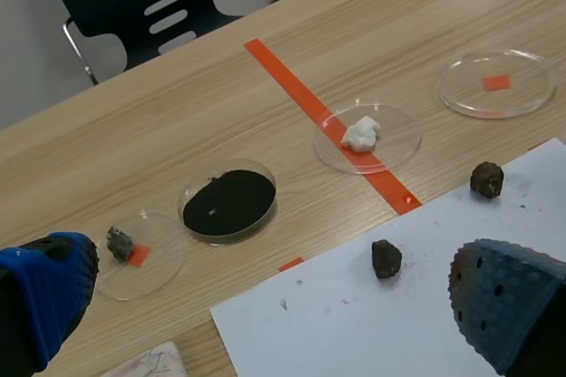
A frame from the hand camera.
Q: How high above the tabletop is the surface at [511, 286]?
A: 19.7 centimeters
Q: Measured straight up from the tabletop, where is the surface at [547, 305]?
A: 20.2 centimeters
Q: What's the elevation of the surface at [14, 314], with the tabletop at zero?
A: 21.8 centimeters
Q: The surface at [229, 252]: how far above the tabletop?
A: 0.0 centimeters
